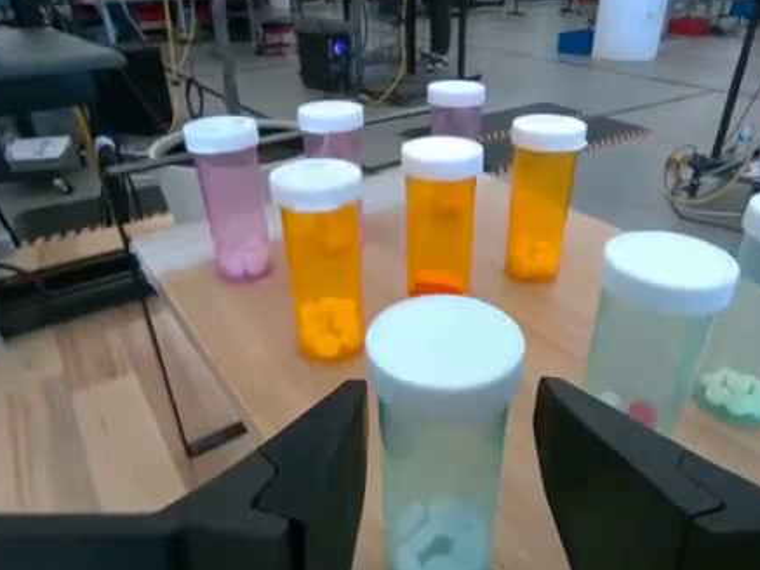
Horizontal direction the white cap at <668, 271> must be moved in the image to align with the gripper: left.
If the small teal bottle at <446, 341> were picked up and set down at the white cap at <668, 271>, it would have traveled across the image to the right.
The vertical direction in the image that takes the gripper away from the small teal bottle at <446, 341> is down.
